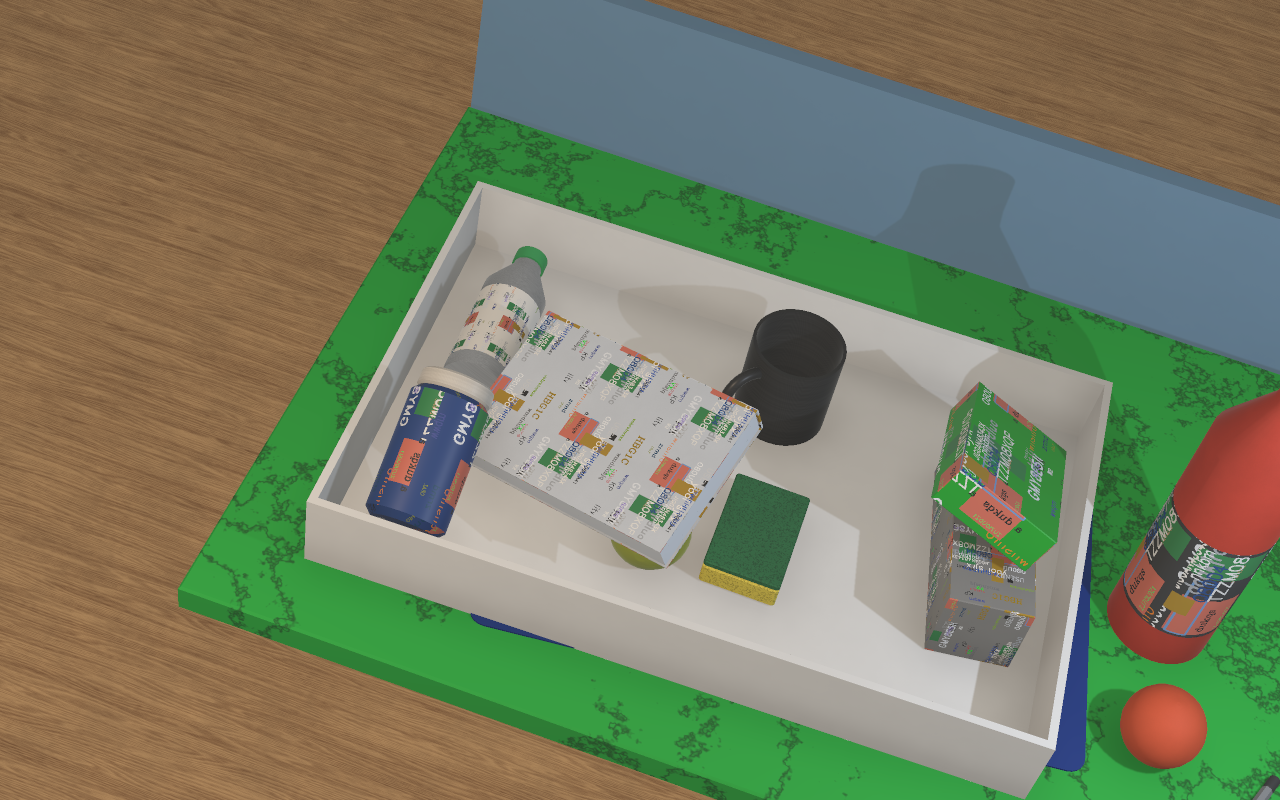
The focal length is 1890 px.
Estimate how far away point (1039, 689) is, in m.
1.52
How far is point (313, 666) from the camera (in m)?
2.31
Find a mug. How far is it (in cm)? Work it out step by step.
Pixel: (783, 393)
Edges: (747, 355), (831, 398)
Apparent size = sqrt((831 - 747)**2 + (398 - 355)**2) = 94 px
Real size ~ 8.2 cm
Distance from the camera = focal length * real size / apparent size = 1890 * 8.2 / 94 = 164.9 cm
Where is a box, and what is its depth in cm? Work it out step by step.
Pixel: (1001, 477)
Edges: (946, 431), (1058, 521)
Apparent size = sqrt((1058 - 946)**2 + (521 - 431)**2) = 144 px
Real size ~ 11.9 cm
Distance from the camera = focal length * real size / apparent size = 1890 * 11.9 / 144 = 156.2 cm
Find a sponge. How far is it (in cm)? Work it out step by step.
Pixel: (754, 539)
Edges: (717, 525), (792, 552)
Apparent size = sqrt((792 - 717)**2 + (552 - 525)**2) = 80 px
Real size ~ 6.6 cm
Distance from the camera = focal length * real size / apparent size = 1890 * 6.6 / 80 = 155.9 cm
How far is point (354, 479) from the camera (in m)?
1.57
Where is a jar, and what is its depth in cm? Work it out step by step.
Pixel: (431, 451)
Edges: (403, 525), (460, 373)
Apparent size = sqrt((460 - 403)**2 + (525 - 373)**2) = 162 px
Real size ~ 12.8 cm
Distance from the camera = focal length * real size / apparent size = 1890 * 12.8 / 162 = 149.3 cm
